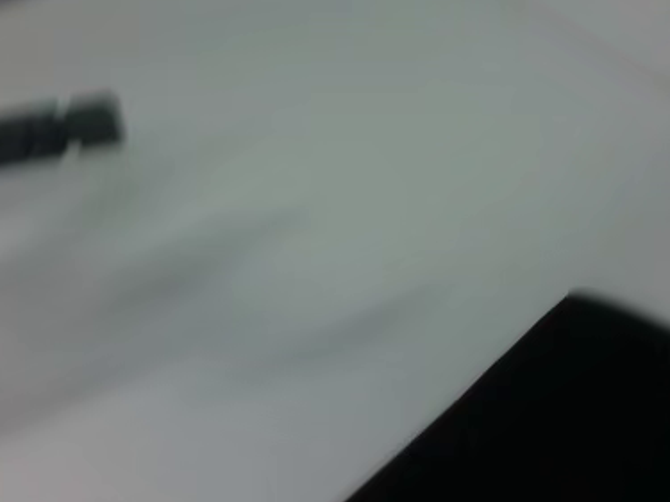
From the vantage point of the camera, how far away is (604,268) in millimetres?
476

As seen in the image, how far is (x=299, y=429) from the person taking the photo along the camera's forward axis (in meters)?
0.434

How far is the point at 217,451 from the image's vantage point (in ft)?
1.419

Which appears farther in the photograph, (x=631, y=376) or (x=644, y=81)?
(x=644, y=81)

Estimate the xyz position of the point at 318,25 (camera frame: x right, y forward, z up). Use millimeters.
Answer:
(-10, 664, 139)

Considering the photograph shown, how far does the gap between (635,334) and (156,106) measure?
310 mm

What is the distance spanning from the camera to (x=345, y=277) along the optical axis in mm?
494

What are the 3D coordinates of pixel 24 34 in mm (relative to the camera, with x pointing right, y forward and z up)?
(-205, 709, 143)

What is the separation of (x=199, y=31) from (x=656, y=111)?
0.948ft

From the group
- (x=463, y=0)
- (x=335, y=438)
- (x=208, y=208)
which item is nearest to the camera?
(x=335, y=438)

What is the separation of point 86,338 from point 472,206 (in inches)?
7.49

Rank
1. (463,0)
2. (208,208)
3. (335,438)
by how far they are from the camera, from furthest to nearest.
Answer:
(463,0) > (208,208) > (335,438)

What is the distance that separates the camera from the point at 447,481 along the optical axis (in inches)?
16.04

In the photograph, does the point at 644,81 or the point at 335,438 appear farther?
the point at 644,81

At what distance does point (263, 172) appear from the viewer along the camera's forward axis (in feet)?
1.844

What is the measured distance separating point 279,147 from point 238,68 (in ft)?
0.289

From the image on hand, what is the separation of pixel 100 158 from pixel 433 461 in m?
0.274

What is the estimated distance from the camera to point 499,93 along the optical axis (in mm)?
583

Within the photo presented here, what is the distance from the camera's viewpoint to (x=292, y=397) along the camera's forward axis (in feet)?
1.465

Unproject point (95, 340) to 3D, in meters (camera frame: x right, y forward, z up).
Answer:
(-0.108, 0.488, -0.040)

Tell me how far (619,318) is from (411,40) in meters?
0.248

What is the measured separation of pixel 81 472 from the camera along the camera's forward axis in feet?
1.424
